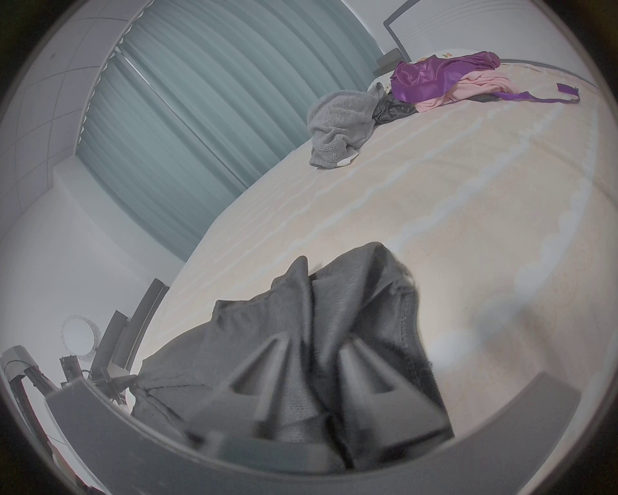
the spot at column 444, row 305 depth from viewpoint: 69 millimeters
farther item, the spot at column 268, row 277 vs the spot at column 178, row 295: The spot at column 178, row 295
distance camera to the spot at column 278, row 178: 601 millimeters
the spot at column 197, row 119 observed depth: 1053 millimeters
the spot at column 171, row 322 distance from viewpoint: 359 millimeters
